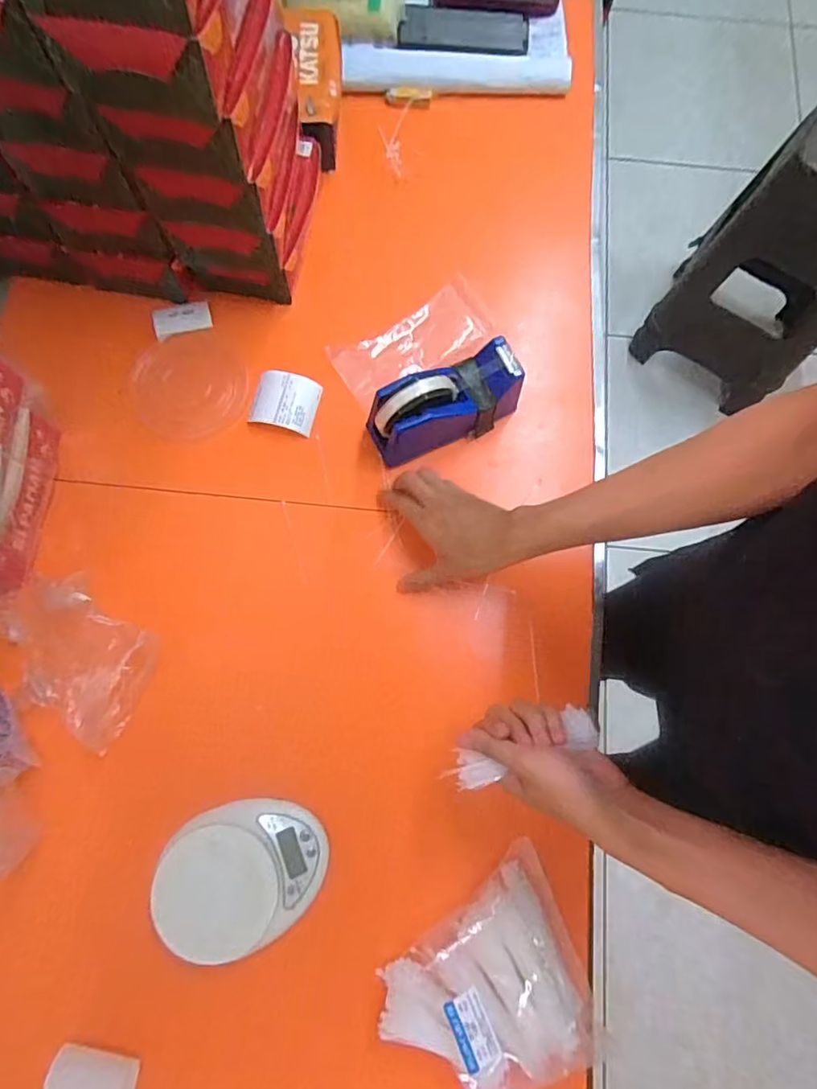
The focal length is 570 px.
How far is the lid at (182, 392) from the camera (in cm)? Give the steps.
Endpoints: (130, 385), (249, 385)
Physical size ≈ 13.1 cm
Apparent size = 249 - 130 = 119 px
Depth = focal length * physical size / apparent size = 570 * 13.1 / 119 = 62.7 cm
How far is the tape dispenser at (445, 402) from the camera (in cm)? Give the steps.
Endpoints: (370, 437), (524, 371)
Physical size ≈ 17.2 cm
Apparent size = sqrt((524 - 370)^2 + (437 - 371)^2) = 168 px
Depth = focal length * physical size / apparent size = 570 * 17.2 / 168 = 58.4 cm
